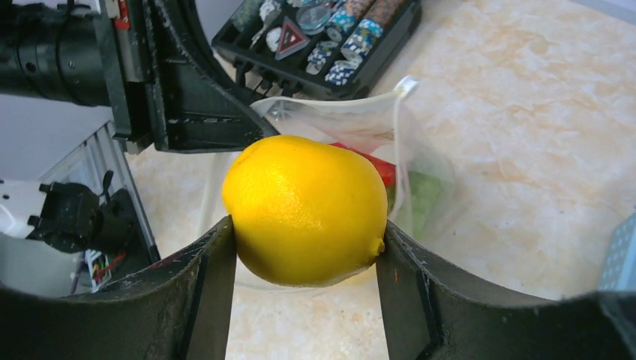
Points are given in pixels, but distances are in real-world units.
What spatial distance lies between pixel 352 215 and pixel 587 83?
17.18 inches

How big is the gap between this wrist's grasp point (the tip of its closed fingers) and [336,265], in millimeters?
33

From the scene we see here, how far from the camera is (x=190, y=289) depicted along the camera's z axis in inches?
3.30

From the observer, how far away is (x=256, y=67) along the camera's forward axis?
54.9 cm

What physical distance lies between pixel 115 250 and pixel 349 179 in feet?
1.78

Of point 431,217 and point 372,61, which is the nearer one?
point 431,217

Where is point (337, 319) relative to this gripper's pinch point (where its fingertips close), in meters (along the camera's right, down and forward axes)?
(0.027, 0.143, 0.235)

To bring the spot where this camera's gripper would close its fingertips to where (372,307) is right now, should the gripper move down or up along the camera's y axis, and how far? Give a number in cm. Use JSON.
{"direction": "down", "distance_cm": 12.6}

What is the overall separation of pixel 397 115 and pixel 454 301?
15.4 centimetres

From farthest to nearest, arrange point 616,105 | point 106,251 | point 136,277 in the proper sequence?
1. point 106,251
2. point 616,105
3. point 136,277

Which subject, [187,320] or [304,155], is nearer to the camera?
[187,320]

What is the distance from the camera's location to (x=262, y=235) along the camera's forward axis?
0.12 meters

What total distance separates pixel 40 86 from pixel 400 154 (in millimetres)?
234

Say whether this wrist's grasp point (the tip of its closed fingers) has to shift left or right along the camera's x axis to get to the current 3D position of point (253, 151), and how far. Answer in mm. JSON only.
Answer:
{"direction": "left", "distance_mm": 22}

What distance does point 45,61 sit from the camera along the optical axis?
19.4 cm

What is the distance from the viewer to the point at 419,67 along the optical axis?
485mm

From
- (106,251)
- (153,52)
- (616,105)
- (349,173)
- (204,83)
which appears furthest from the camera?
(106,251)

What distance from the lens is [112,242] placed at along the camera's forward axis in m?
0.52

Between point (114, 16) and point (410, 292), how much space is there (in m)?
0.20

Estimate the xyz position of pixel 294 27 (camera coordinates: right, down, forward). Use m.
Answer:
(-0.039, -0.255, 0.531)

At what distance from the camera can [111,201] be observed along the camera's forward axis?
587 mm

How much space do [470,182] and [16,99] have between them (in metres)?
0.78

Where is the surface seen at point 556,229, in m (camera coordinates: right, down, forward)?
(0.254, 0.050, 0.341)

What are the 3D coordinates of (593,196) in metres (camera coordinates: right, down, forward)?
(0.294, 0.015, 0.342)

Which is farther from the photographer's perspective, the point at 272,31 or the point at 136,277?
the point at 272,31

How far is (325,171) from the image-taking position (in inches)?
4.78

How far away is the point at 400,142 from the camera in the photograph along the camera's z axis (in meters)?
0.21
